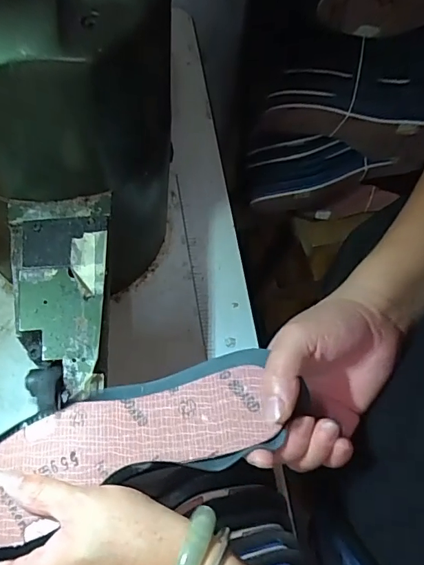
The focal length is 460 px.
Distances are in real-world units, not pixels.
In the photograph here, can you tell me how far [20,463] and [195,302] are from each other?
31.1 centimetres

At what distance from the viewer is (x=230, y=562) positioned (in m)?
0.248

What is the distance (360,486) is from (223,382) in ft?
0.690

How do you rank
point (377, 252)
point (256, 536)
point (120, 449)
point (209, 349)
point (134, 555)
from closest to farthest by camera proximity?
point (134, 555) < point (120, 449) < point (377, 252) < point (256, 536) < point (209, 349)

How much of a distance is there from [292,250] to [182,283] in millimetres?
496

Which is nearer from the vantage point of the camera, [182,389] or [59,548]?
[59,548]

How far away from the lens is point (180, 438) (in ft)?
0.980

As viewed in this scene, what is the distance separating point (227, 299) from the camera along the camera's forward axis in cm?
57.3

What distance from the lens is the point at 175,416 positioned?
30.5cm

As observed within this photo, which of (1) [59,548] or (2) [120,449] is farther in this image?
(2) [120,449]

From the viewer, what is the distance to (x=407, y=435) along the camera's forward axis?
1.420 feet

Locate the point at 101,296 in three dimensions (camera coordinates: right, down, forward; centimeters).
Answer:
(-8.8, 1.3, 35.5)

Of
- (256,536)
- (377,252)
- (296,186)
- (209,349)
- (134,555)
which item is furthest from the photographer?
(296,186)

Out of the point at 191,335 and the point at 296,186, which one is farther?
the point at 296,186

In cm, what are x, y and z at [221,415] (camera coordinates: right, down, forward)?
(0.5, 8.9, 30.2)

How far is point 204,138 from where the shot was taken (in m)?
0.669

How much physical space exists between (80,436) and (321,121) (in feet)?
1.588

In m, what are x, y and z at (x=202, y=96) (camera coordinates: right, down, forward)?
(-0.021, -0.248, 0.678)

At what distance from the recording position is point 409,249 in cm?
34.4

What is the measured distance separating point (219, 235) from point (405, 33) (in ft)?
0.908

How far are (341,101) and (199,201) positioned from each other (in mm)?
192

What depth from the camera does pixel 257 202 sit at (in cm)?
71.0

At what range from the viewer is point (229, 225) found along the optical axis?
0.624m
